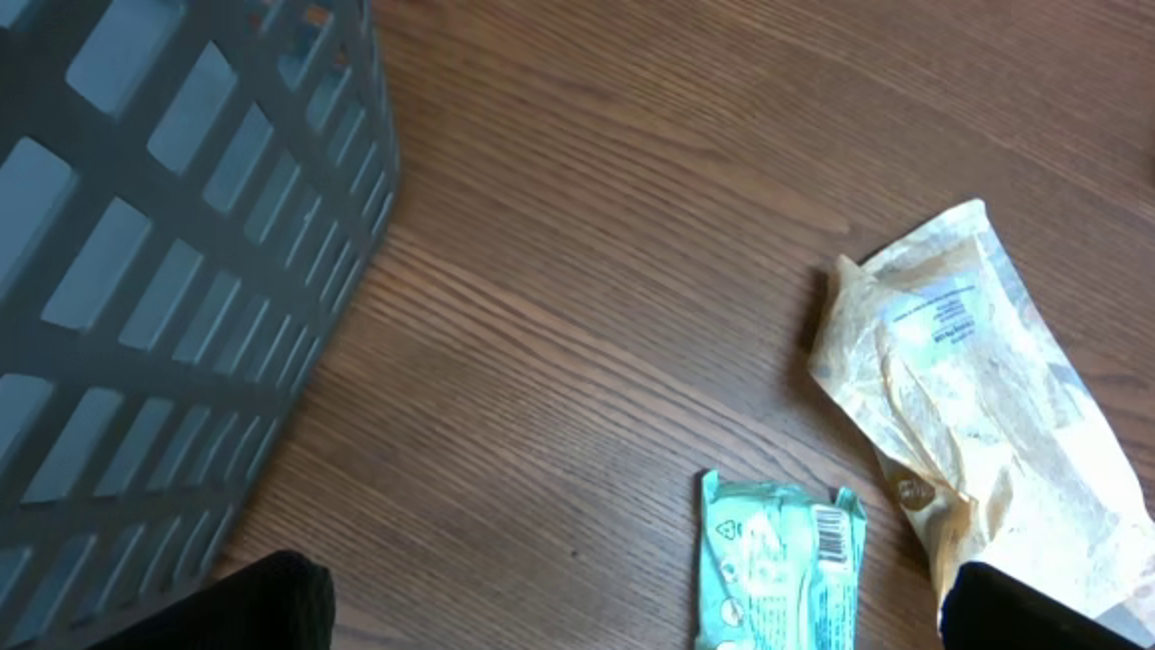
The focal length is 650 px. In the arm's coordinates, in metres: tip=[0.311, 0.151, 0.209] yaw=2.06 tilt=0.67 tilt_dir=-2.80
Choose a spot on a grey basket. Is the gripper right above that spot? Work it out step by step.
Grey basket: pixel (194, 141)
Spot straight below the gripper: (571, 525)
Error right in the image: about -0.089 m
Error up in the image: about 0.087 m
Image right, in the arm's axes = (cos(yaw), sin(yaw)) = (cos(2.06), sin(2.06)) = (-0.470, 0.883)
Image up, in the arm's axes = (-sin(yaw), cos(yaw)) = (-0.883, -0.470)
Move = error right * image right + error up * image up = -0.089 * (-0.470, 0.883) + 0.087 * (-0.883, -0.470) = (-0.035, -0.119) m
New position = tip + move = (0.311, 0.151) + (-0.035, -0.119) = (0.276, 0.032) m
Length of the move = sqrt((-0.035)^2 + (-0.119)^2) = 0.124 m
Lined up (within 0.02 m)? 0.124 >= 0.02, so no
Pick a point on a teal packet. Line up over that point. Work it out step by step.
Teal packet: pixel (780, 553)
Spot straight below the gripper: (571, 525)
Error right in the image: about 0.094 m
Error up in the image: about -0.010 m
Image right, in the arm's axes = (cos(yaw), sin(yaw)) = (cos(2.06), sin(2.06)) = (-0.470, 0.883)
Image up, in the arm's axes = (-sin(yaw), cos(yaw)) = (-0.883, -0.470)
Move = error right * image right + error up * image up = 0.094 * (-0.470, 0.883) + (-0.010) * (-0.883, -0.470) = (-0.035, 0.088) m
New position = tip + move = (0.311, 0.151) + (-0.035, 0.088) = (0.276, 0.239) m
Length of the move = sqrt((-0.035)^2 + 0.088^2) = 0.095 m
Lined up already (within 0.02 m)? 0.095 >= 0.02, so no
